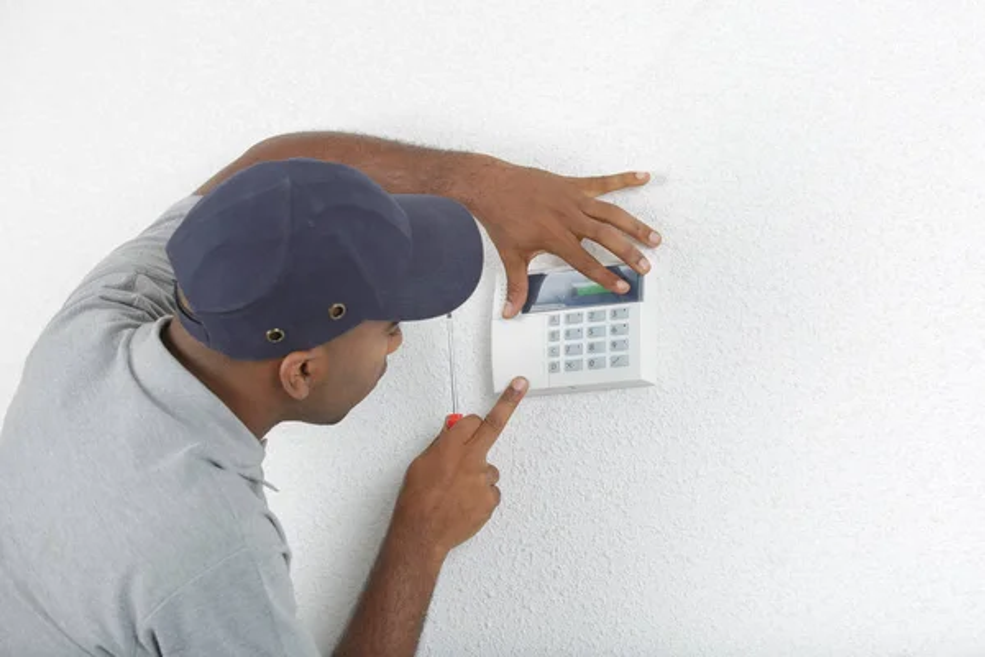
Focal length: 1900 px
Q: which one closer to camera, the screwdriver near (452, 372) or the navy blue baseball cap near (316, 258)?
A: the navy blue baseball cap
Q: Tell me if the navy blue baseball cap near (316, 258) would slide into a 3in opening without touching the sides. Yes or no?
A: no
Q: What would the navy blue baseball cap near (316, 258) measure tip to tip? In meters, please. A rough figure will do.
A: about 0.25m
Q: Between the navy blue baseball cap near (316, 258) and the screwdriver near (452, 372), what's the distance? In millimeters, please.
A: about 337mm
